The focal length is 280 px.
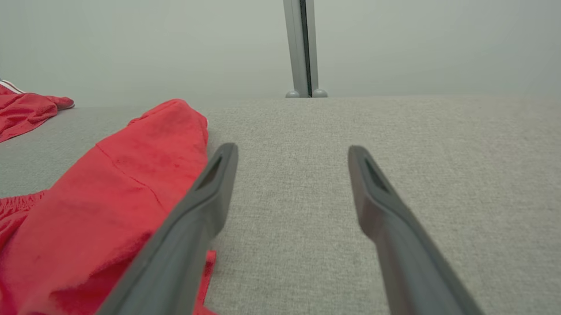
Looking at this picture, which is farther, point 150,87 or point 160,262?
point 150,87

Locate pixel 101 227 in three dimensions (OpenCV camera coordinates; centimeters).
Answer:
(-10.4, 4.1, 17.2)

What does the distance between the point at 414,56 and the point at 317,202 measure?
1.722 feet

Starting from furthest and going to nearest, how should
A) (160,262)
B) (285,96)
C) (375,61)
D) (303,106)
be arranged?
(285,96) → (375,61) → (303,106) → (160,262)

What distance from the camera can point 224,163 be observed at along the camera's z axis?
0.314ft

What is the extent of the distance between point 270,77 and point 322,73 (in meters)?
0.132

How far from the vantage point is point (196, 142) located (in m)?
0.270

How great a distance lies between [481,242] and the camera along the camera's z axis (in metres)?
0.192

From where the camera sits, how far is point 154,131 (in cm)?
24.8

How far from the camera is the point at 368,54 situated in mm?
627

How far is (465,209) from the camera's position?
215mm

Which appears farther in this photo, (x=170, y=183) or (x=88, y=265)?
(x=170, y=183)

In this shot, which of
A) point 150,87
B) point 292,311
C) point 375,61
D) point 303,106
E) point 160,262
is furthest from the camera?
point 150,87

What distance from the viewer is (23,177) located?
0.341 m

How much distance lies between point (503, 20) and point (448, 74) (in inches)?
5.65

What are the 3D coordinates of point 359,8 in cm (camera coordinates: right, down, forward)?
(16.7, -31.9, 57.2)

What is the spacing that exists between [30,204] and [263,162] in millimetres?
195

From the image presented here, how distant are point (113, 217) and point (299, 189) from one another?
144 millimetres

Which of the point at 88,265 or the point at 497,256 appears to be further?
the point at 497,256

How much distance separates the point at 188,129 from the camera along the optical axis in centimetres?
27.8

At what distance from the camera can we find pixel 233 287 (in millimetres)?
198

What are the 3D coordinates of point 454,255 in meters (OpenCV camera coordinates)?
(0.118, 0.067, 0.188)

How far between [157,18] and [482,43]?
0.745m
